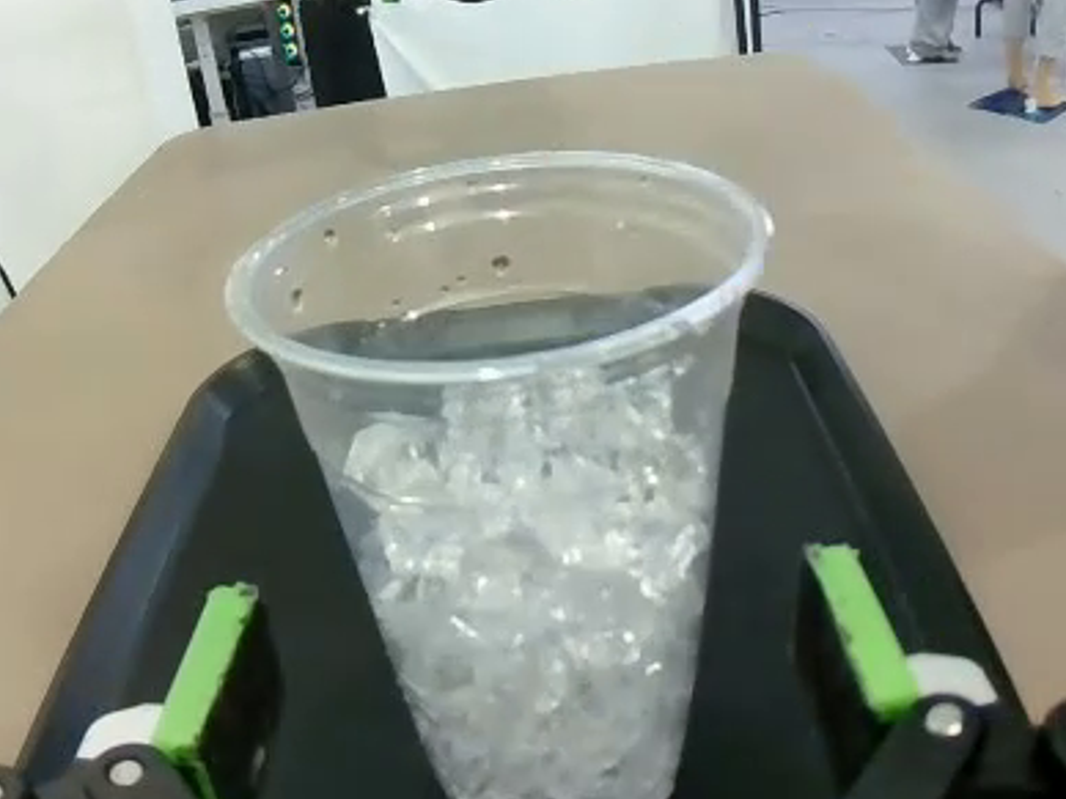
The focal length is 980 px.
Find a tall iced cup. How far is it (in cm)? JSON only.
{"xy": [575, 407], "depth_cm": 13.7}
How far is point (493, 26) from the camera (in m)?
2.191
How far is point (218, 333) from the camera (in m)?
0.489
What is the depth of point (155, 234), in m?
0.627
